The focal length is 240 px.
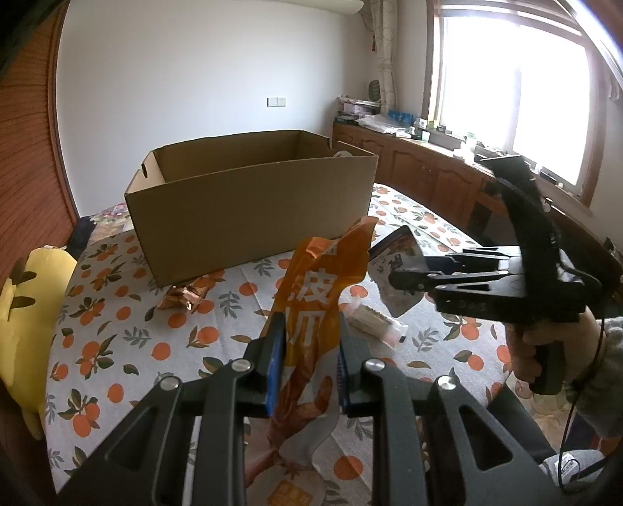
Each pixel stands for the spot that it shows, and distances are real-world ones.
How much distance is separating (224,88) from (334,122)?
3.615 feet

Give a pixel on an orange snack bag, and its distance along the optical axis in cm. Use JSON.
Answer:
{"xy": [315, 296], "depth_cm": 11.2}

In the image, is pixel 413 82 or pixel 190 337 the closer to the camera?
pixel 190 337

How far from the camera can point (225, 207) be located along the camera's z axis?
0.231 metres

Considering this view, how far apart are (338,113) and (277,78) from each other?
0.711 metres

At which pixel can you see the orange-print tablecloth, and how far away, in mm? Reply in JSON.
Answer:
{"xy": [129, 342], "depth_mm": 181}

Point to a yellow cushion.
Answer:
(27,311)

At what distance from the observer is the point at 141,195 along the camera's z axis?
17.6 centimetres

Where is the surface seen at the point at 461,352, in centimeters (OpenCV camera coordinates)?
(15.6, 9.7, 19.6)

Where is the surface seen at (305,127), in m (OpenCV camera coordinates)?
(-0.040, -1.218, 1.996)

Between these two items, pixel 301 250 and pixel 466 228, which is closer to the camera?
pixel 301 250

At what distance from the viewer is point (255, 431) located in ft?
0.306

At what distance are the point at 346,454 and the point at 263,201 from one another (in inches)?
9.79

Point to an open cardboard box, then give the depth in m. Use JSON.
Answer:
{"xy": [249, 206], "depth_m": 0.245}

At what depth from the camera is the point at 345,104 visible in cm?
188.5

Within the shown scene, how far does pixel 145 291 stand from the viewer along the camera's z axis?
238 millimetres

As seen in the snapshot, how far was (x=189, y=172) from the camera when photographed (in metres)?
0.385

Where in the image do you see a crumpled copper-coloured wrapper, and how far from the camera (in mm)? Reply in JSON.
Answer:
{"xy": [187, 296], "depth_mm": 213}

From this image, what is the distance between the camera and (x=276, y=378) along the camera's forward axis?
0.268 feet

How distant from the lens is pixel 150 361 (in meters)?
0.171

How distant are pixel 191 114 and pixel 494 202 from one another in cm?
217.6

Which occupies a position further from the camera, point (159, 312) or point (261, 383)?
point (159, 312)

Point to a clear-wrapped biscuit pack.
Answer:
(374, 321)
